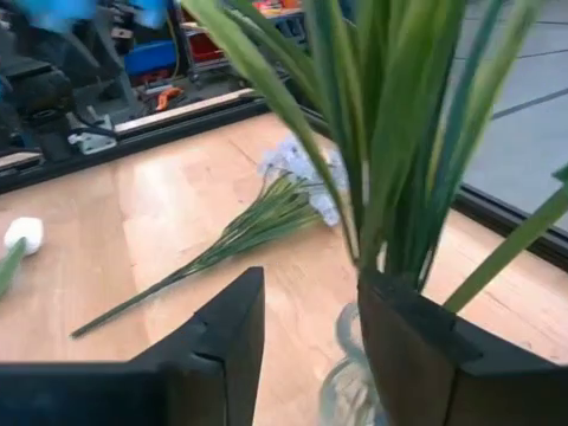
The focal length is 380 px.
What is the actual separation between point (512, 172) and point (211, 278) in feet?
6.37

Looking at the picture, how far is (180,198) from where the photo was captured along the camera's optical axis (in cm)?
47.1

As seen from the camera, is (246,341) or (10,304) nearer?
(246,341)

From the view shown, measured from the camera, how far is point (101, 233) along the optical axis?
1.397 feet

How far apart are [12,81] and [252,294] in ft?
1.87

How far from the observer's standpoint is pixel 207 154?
22.49 inches

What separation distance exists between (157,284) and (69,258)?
0.415 feet

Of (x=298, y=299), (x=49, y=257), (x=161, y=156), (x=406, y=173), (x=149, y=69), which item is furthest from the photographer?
(x=149, y=69)

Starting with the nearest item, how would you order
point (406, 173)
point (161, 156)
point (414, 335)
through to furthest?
point (414, 335)
point (406, 173)
point (161, 156)

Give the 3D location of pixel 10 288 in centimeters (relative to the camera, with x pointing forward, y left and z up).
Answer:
(36.3, 26.8, -7.4)

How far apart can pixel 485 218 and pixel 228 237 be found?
0.798 ft

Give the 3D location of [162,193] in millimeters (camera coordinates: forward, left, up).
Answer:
(485, 156, 25)

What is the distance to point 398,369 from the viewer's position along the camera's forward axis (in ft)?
0.26

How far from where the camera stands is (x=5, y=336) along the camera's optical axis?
0.31 m

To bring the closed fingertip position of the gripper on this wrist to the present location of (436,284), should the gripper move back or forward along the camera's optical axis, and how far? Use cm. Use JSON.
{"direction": "forward", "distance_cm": 19.3}

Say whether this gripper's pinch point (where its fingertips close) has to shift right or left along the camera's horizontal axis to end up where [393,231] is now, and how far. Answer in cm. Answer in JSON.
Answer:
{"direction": "right", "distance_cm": 2.7}

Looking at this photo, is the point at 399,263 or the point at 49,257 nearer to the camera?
the point at 399,263

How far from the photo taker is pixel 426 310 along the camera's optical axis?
7.8 centimetres

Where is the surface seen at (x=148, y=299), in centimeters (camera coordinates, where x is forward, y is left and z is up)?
(32.7, 11.8, -7.6)

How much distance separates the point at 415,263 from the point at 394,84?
2.25 inches

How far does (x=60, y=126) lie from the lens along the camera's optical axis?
558mm

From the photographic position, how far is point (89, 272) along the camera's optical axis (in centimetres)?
36.9

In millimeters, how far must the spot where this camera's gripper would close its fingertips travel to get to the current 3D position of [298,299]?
204

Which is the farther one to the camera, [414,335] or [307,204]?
[307,204]

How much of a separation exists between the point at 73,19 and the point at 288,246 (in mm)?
304

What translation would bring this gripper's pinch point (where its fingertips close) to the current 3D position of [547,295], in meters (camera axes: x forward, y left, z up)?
(0.171, -0.185, -0.041)

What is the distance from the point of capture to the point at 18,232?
0.40 m
